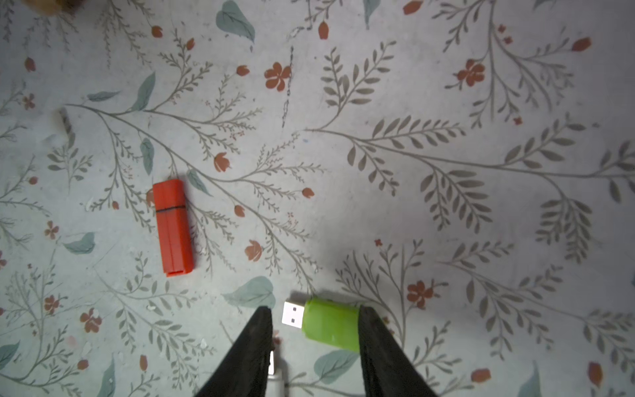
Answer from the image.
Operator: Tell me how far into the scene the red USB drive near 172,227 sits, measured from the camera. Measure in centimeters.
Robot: Around 13.8 cm
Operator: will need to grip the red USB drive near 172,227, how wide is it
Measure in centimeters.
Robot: Around 1.9 cm
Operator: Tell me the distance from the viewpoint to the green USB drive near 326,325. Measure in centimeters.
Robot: Around 12.1 cm
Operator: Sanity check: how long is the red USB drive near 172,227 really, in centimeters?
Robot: Around 5.6 cm
